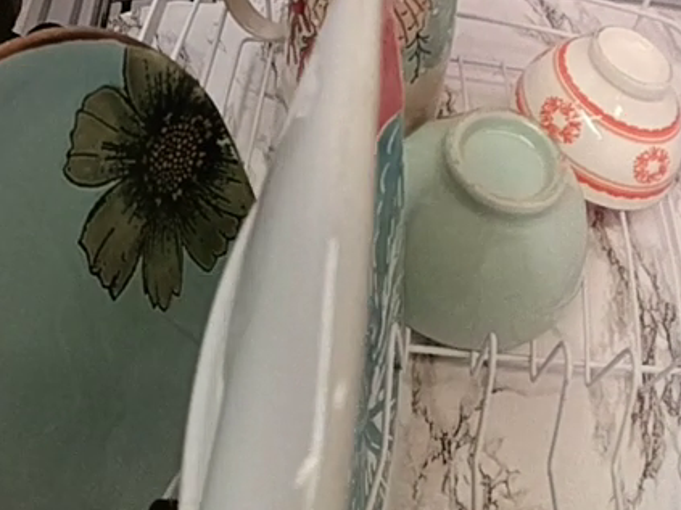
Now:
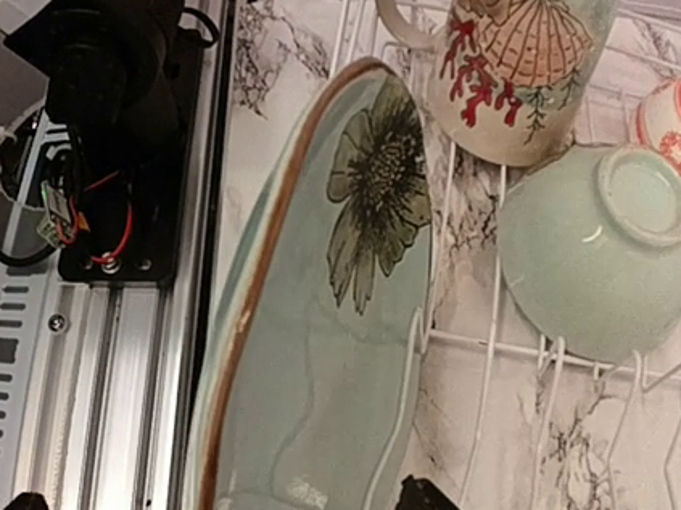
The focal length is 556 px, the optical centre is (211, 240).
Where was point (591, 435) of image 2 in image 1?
[481, 433]
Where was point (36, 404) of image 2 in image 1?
out of view
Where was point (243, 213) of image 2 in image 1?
hidden
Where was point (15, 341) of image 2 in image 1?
out of view
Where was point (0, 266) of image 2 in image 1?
out of view
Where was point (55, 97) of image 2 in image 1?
out of view
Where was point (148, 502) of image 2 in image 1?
out of view
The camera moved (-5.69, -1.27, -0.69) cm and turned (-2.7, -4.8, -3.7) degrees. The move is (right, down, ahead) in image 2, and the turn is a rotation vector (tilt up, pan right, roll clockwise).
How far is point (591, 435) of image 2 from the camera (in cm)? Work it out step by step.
Match in image 1: (481, 433)
Lens distortion: too large to triangulate
Estimated depth ≈ 22.8 cm
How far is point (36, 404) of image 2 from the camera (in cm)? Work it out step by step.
Match in image 1: out of view, so can't triangulate
Estimated depth ≈ 28.7 cm
